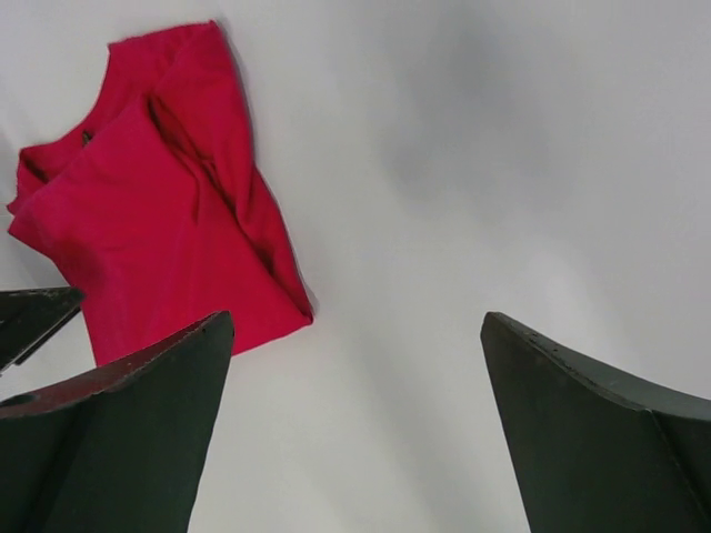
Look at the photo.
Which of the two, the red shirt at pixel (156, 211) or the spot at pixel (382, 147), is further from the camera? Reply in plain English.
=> Seen from the camera, of the red shirt at pixel (156, 211) and the spot at pixel (382, 147) the further one is the red shirt at pixel (156, 211).
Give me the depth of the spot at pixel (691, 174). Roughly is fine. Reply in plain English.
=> The range from the camera to the spot at pixel (691, 174) is 21cm.
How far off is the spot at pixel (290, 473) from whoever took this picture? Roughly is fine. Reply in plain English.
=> From the viewpoint of this photo, the spot at pixel (290, 473) is 37cm away.
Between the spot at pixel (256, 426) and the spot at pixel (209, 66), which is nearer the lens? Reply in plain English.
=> In the comparison between the spot at pixel (209, 66) and the spot at pixel (256, 426), the closer to the camera is the spot at pixel (209, 66).
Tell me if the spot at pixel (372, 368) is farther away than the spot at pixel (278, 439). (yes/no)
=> No.
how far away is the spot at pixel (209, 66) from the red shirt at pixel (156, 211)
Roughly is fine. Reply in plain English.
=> Straight-line distance, the red shirt at pixel (156, 211) to the spot at pixel (209, 66): 11cm.
